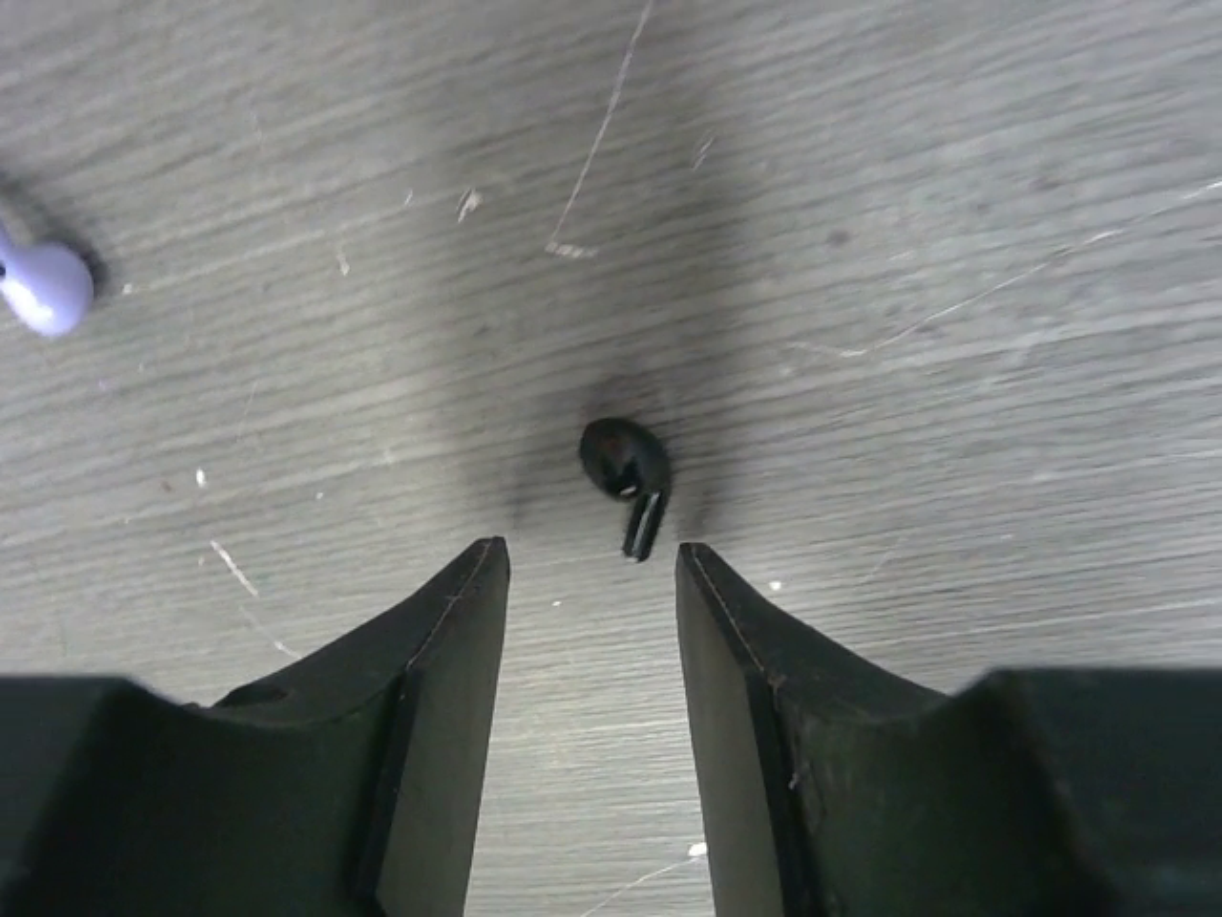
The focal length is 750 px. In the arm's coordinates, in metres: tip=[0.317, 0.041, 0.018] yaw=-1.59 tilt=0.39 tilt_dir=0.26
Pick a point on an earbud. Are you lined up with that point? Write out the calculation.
Earbud: pixel (625, 463)
Where the gripper would land: (593, 539)
Error right in the picture: about 0.007 m
Error up in the picture: about 0.022 m
Picture right, in the arm's axes = (cos(yaw), sin(yaw)) = (cos(-1.59), sin(-1.59)) = (-0.019, -1.000)
Picture up, in the arm's axes = (-sin(yaw), cos(yaw)) = (1.000, -0.019)
Move = error right * picture right + error up * picture up = 0.007 * (-0.019, -1.000) + 0.022 * (1.000, -0.019) = (0.022, -0.007) m
Goal = tip + move = (0.317, 0.041) + (0.022, -0.007) = (0.339, 0.034) m
Length of the move = sqrt(0.022^2 + (-0.007)^2) = 0.023 m
Lined up (within 0.02 m)? 0.023 >= 0.02, so no
